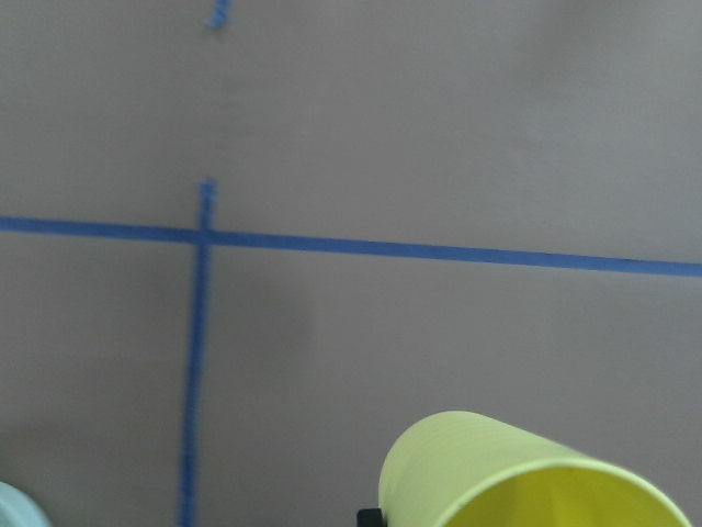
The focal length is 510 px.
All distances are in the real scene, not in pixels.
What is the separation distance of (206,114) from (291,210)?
0.09m

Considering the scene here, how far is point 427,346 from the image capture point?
1.130 ft

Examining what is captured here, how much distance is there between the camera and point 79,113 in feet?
1.14

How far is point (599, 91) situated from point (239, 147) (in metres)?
0.27

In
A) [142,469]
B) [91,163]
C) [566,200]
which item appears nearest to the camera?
[142,469]

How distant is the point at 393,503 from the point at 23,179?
0.32 metres

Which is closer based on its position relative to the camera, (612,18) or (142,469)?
(142,469)

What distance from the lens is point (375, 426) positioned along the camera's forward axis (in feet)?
1.08

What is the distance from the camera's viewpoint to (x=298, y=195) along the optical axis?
0.35 m

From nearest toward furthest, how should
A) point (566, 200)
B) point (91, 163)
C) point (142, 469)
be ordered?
point (142, 469)
point (91, 163)
point (566, 200)

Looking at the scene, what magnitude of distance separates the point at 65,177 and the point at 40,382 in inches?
5.26

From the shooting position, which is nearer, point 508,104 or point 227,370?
point 227,370

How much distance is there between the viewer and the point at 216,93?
0.36 m

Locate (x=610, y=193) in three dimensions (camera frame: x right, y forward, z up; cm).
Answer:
(19.1, 37.6, 5.4)

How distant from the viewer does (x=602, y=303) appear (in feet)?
1.19

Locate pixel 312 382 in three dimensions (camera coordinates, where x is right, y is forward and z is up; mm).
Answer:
(-26, 332, -75)

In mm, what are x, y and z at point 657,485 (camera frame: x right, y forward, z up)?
(206, 342, -148)

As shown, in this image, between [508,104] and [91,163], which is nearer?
[91,163]

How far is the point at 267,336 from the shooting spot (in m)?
0.33

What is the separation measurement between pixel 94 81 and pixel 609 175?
0.38 metres

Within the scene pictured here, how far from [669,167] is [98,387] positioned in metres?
0.43

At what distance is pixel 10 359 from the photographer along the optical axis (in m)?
0.32

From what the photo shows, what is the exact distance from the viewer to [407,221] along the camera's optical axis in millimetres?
358
